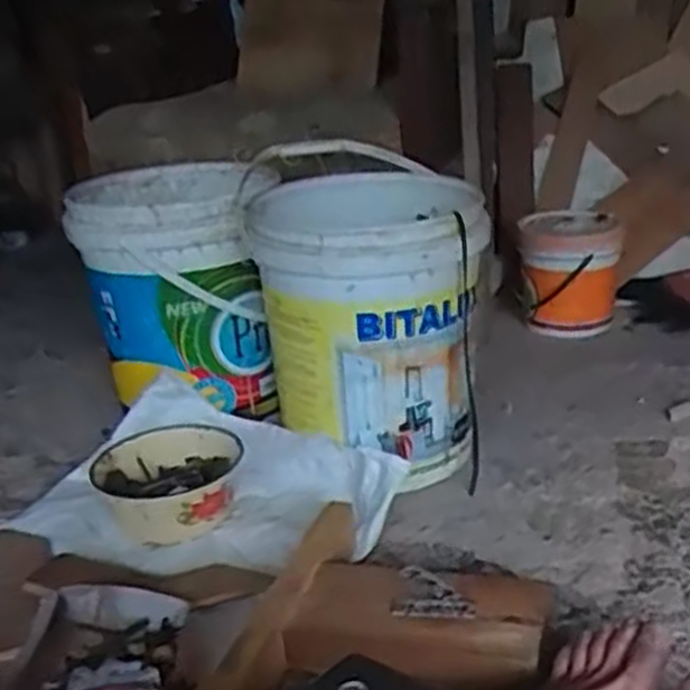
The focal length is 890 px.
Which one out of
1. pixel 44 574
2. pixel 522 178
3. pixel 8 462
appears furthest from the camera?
pixel 522 178

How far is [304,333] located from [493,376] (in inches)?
20.22

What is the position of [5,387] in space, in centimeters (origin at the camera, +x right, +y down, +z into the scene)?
(-57.7, 7.4, 156.8)

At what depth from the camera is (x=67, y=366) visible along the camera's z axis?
1594 millimetres

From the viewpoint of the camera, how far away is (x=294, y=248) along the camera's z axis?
103.5 centimetres

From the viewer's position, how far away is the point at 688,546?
100.2cm

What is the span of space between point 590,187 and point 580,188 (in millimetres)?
23

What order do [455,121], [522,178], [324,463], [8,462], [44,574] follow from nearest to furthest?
[44,574] → [324,463] → [8,462] → [455,121] → [522,178]

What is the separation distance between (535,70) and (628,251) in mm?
510

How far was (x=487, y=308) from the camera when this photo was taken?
5.582 feet

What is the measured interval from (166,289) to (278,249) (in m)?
0.219

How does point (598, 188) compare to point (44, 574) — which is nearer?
point (44, 574)

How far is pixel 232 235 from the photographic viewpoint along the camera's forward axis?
3.937ft

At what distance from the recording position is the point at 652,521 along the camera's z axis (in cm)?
105.6

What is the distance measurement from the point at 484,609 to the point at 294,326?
1.388 feet

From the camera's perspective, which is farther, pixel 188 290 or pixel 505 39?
pixel 505 39

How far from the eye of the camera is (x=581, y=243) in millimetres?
1577

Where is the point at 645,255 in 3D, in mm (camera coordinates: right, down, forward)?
(685, -203, 1996)

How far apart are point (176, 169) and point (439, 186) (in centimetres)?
41.4

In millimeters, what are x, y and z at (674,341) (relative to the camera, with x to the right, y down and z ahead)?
(587, -8, 1548)

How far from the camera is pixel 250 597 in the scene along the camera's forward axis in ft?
3.143

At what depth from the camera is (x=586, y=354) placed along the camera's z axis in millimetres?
1558

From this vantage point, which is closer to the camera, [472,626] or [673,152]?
[472,626]
